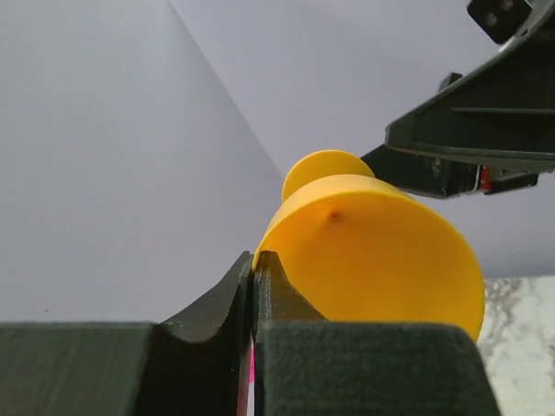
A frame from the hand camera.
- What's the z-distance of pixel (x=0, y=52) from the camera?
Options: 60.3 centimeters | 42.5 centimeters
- 60.3 centimeters
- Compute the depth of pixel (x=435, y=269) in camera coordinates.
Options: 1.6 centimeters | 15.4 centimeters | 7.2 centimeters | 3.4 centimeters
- 15.4 centimeters
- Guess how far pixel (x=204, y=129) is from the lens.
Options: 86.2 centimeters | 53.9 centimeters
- 86.2 centimeters
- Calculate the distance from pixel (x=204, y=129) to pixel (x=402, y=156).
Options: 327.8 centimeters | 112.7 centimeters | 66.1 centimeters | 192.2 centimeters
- 66.1 centimeters
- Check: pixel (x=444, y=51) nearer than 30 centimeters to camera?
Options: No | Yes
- No
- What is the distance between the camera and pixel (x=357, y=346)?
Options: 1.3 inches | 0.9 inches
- 1.3 inches
